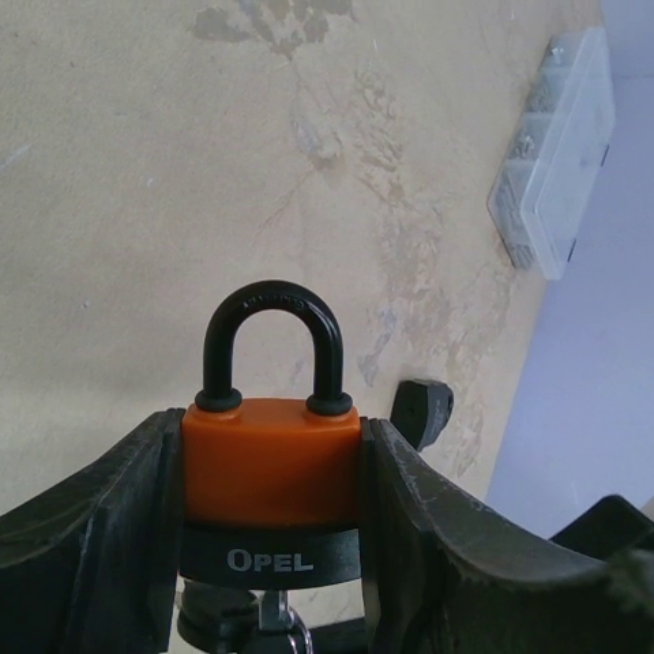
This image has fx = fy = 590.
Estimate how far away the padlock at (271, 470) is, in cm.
13.7
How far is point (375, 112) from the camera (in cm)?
36.2
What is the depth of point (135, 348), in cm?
26.0
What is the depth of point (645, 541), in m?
0.180
